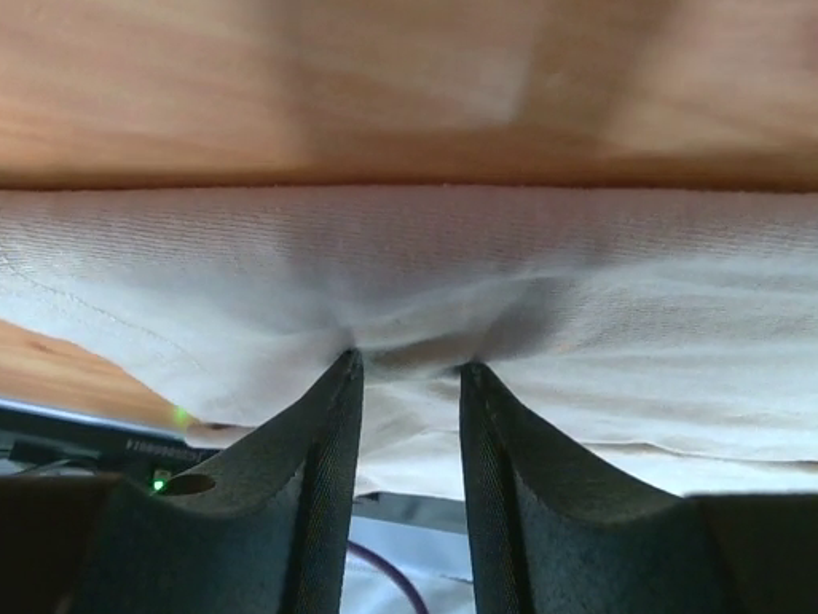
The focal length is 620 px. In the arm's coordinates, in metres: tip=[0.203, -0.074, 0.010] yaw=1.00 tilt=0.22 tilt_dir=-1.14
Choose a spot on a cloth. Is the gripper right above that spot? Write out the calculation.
Cloth: pixel (716, 340)
Where the gripper would land: (409, 367)
Error right in the picture ≈ 0.059 m
Error up in the picture ≈ 0.033 m
Picture right, in the arm's axes = (cos(yaw), sin(yaw)) = (cos(1.00), sin(1.00)) = (0.540, 0.841)
Picture up, in the arm's axes = (-sin(yaw), cos(yaw)) = (-0.841, 0.540)
Move = error right · picture right + error up · picture up = 0.059 · (0.540, 0.841) + 0.033 · (-0.841, 0.540) = (0.004, 0.067) m
New position = tip + move = (0.203, -0.074) + (0.004, 0.067) = (0.207, -0.007) m
Length of the move = √(0.004² + 0.067²) = 0.067 m
Lined up (within 0.02 m)? 0.067 ≥ 0.02, so no
